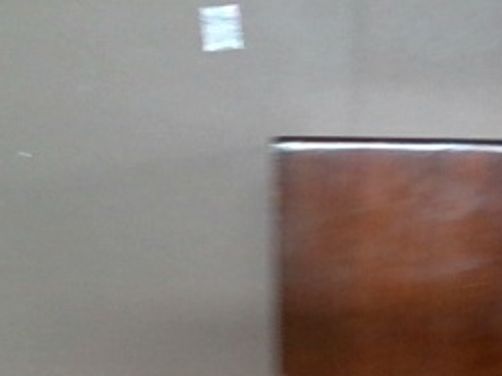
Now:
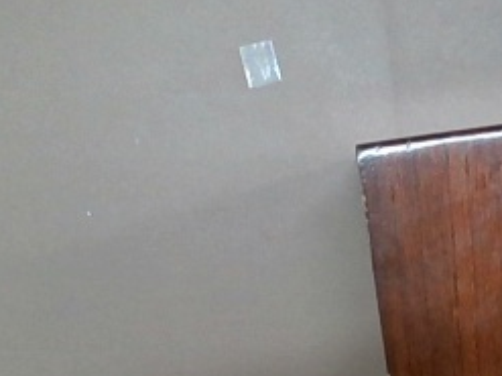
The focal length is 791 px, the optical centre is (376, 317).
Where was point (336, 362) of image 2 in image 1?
[258, 343]
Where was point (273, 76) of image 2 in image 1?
[232, 42]
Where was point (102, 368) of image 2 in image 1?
[20, 314]
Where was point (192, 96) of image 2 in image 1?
[146, 51]
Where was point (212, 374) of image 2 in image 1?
[131, 337]
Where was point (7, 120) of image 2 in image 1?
out of view
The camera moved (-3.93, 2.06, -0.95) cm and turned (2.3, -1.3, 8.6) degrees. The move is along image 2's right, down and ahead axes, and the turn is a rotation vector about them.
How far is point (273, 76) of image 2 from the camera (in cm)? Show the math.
Same point in image 1: (232, 42)
Lens distortion: small
With the camera's turn undone = (232, 42) rotated by (-2.3, 1.3, -8.6) degrees = (216, 101)
Disparity in x = 216 - 273 = -57 px
Pixels from centre = 216 - 376 = -160 px
Depth = (focal length × move right - pixels from centre × move ahead) / disparity = (791 × (-3.93) - (-160) × (-0.95)) / (-57) = (-3108.63 - 152) / (-57) = -3260.63 / (-57) = 57.2 cm
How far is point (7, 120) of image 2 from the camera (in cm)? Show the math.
Same point in image 1: out of view, so can't triangulate
Depth ≈ 56.3 cm
